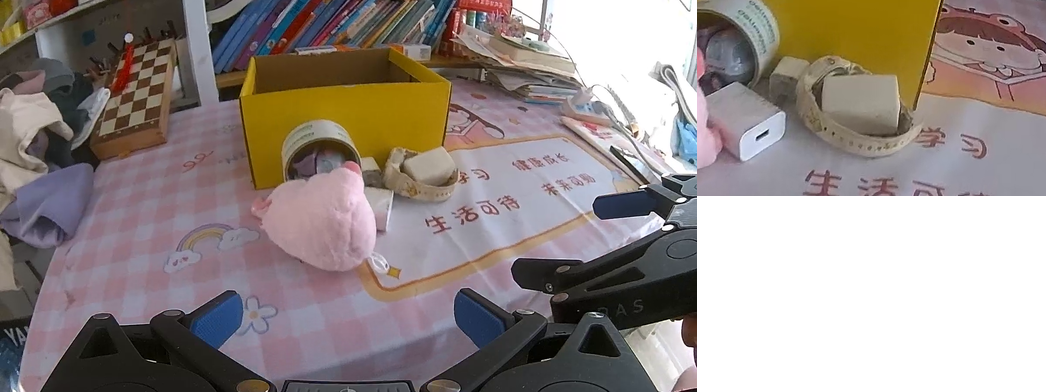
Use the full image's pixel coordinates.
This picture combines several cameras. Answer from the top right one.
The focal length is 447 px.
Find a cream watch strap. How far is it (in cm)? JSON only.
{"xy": [856, 137], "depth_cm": 30.6}
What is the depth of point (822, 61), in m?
0.32
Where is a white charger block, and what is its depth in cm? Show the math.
Position in the image: (750, 122)
Edge pixels: (718, 133), (770, 102)
Apparent size = √((770 - 718)² + (133 - 102)²) = 61 px
True size ≈ 4.3 cm
Depth = focal length × true size / apparent size = 447 × 4.3 / 61 = 31.5 cm
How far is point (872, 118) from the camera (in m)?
0.31
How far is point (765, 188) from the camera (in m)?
0.29
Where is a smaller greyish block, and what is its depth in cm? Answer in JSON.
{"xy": [788, 74], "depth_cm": 34.3}
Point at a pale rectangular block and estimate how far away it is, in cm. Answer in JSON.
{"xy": [859, 104], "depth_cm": 30.6}
